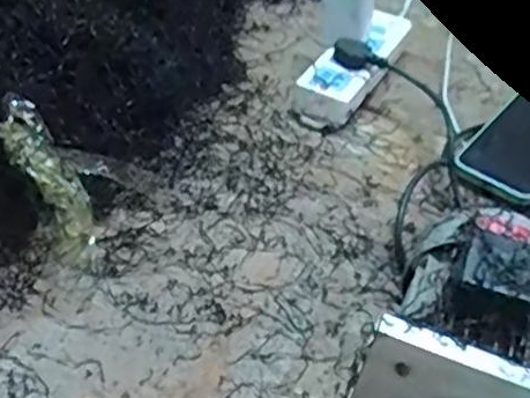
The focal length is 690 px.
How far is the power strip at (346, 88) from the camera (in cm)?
72.4
